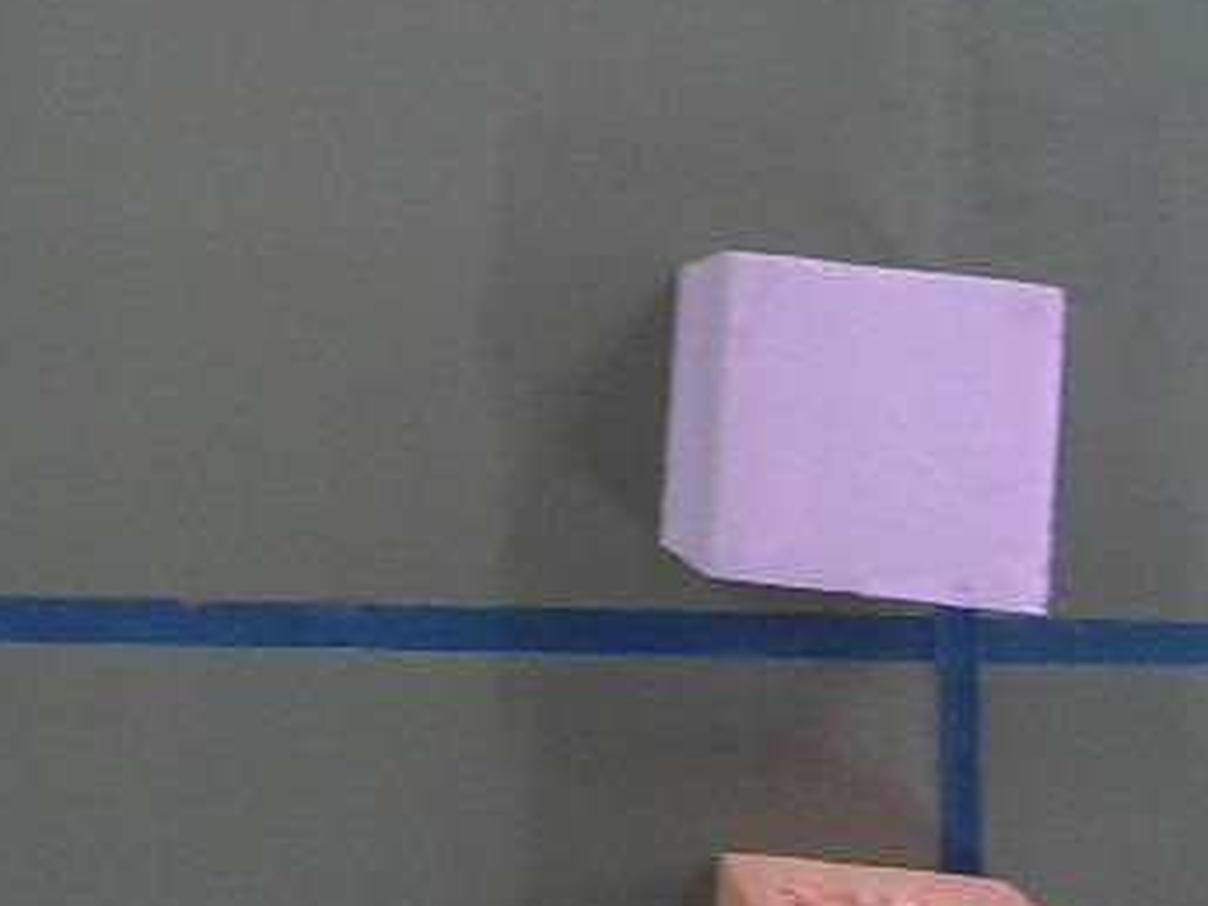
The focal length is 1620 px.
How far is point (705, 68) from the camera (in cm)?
35.9
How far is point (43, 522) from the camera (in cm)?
34.6
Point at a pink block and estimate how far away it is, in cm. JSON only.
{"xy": [863, 411], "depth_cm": 29.6}
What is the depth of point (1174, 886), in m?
0.353
